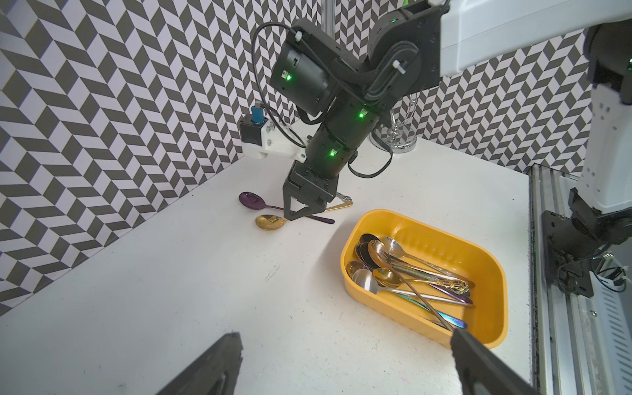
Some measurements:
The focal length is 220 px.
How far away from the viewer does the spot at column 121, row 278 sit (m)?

0.378 metres

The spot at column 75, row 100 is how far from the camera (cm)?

32.6 centimetres

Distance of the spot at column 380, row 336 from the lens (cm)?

33.2 centimetres

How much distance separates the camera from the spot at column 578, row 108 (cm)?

53.5 centimetres

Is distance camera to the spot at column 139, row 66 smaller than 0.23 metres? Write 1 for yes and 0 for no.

0

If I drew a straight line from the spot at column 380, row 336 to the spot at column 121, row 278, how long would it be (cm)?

44.0 centimetres

